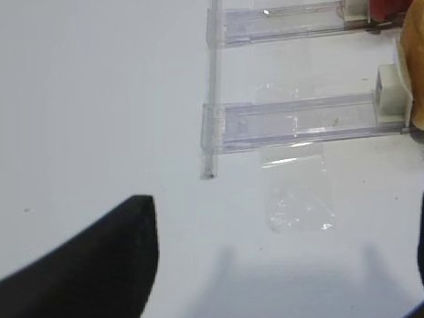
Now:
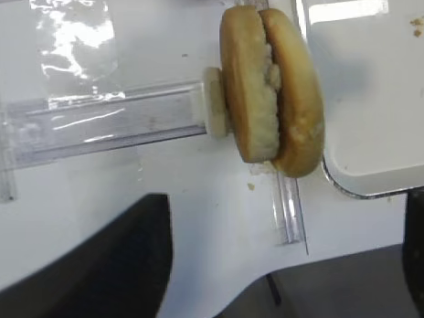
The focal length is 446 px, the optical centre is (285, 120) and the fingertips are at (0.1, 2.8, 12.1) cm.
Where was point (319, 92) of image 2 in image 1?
out of view
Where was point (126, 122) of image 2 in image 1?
[314, 122]
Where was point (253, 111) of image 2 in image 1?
out of view
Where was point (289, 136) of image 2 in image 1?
out of view
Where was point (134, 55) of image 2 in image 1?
[324, 78]
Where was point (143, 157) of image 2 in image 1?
[326, 153]
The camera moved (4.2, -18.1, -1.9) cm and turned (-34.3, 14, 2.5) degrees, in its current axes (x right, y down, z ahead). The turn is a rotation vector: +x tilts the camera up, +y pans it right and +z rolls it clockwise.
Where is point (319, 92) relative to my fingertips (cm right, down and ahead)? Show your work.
In image 1: out of view, so can't triangulate
Estimated depth ≈ 20.6 cm
Right of the camera = (x − centre x) × depth / focal length = (319 − 285) × 20.6 / 446 = 1.6 cm
Down from the camera = (y − centre y) × depth / focal length = (92 − 120) × 20.6 / 446 = -1.3 cm
Offset = (right, down, depth) − fingertips = (1.6, -1.3, 20.6) − (0.1, 2.8, 12.1) = (1.5, -4.1, 8.5) cm
Between the fingers? no
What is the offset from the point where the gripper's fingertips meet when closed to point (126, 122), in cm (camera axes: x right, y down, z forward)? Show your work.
In image 1: (314, 122)
Lens distortion: small
Without the rotation = (314, 122) rotated by (34.3, -14, -2.5) degrees = (188, -184)
Disparity in y = -184 − 122 = -306 px
Pixels from centre = -184 − 120 = -304 px
Depth = (focal length × move down − pixels from centre × move ahead) / disparity = (446 × (-18.1) − (-304) × (-1.9)) / (-306) = (-8072.6 − 577.6) / (-306) = -8650.2 / (-306) = 28.3 cm
Right of the camera = (x − centre x) × depth / focal length = (126 − 285) × 28.3 / 446 = -10.1 cm
Down from the camera = (y − centre y) × depth / focal length = (122 − 120) × 28.3 / 446 = 0.1 cm
Offset = (right, down, depth) − fingertips = (-10.1, 0.1, 28.3) − (0.1, 2.8, 12.1) = (-10.2, -2.7, 16.2) cm
Between the fingers? no
